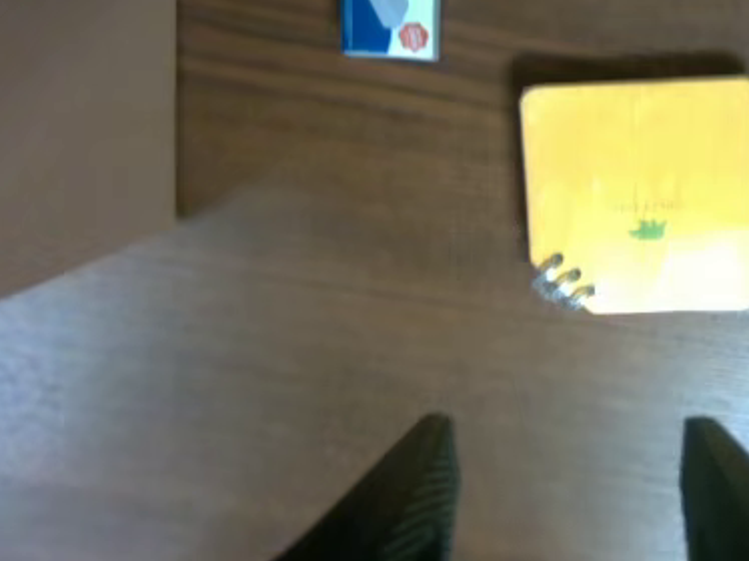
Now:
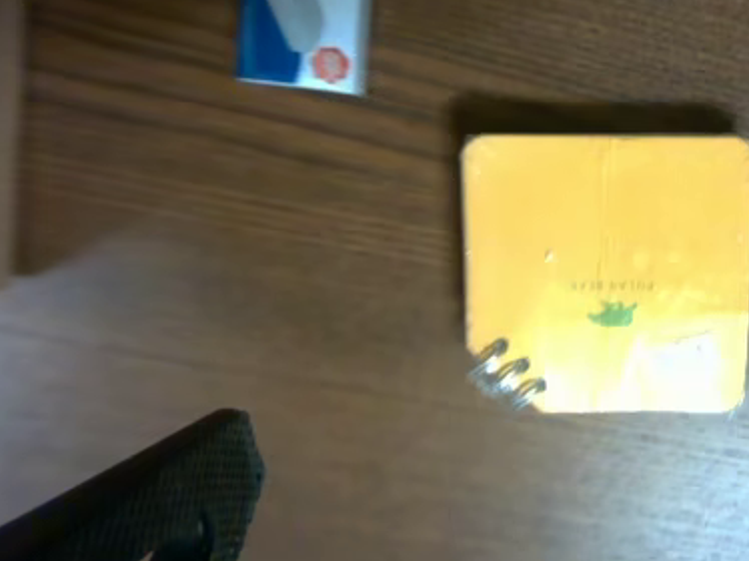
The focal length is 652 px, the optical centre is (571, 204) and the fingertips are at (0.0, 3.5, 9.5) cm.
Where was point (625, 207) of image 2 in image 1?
[654, 141]
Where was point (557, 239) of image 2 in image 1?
[600, 170]
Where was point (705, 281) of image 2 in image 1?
[724, 200]
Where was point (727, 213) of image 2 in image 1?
[740, 143]
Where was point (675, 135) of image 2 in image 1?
[694, 79]
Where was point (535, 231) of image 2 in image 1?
[582, 164]
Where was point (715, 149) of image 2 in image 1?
[728, 90]
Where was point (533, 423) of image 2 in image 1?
[586, 326]
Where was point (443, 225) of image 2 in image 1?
[506, 164]
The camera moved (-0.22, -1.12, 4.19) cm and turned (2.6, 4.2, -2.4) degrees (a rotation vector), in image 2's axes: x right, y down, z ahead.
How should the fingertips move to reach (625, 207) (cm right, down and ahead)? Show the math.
Match in image 1: (654, 141)
Lens distortion: small
Without the rotation = (654, 141) rotated by (-2.6, -4.2, 2.4) degrees = (608, 174)
Shift in y = 174 - 207 = -33 px
Pixels from centre = 174 - 204 = -30 px
Depth = (focal length · move down - pixels from centre · move ahead) / shift = (652 · (-1.12) - (-30) · 4.19) / (-33) = (-730.24 - (-125.7)) / (-33) = -604.54 / (-33) = 18.3 cm
Right of the camera = (x - centre x) · depth / focal length = (625 - 571) · 18.3 / 652 = 1.5 cm
Down from the camera = (y - centre y) · depth / focal length = (207 - 204) · 18.3 / 652 = 0.1 cm
Offset = (right, down, depth) - fingertips = (1.5, 0.1, 18.3) - (0.0, 3.5, 9.5) = (1.5, -3.4, 8.8) cm
Between the fingers? no
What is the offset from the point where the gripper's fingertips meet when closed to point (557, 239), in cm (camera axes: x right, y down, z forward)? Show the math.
Match in image 1: (600, 170)
Lens distortion: small
Without the rotation = (600, 170) rotated by (-2.6, -4.2, 2.4) degrees = (553, 200)
Shift in y = 200 - 239 = -39 px
Pixels from centre = 200 - 204 = -4 px
Depth = (focal length · move down - pixels from centre · move ahead) / shift = (652 · (-1.12) - (-4) · 4.19) / (-39) = (-730.24 - (-16.76)) / (-39) = -713.48 / (-39) = 18.3 cm
Right of the camera = (x - centre x) · depth / focal length = (557 - 571) · 18.3 / 652 = -0.4 cm
Down from the camera = (y - centre y) · depth / focal length = (239 - 204) · 18.3 / 652 = 1.0 cm
Offset = (right, down, depth) - fingertips = (-0.4, 1.0, 18.3) - (0.0, 3.5, 9.5) = (-0.4, -2.5, 8.8) cm
Between the fingers? no
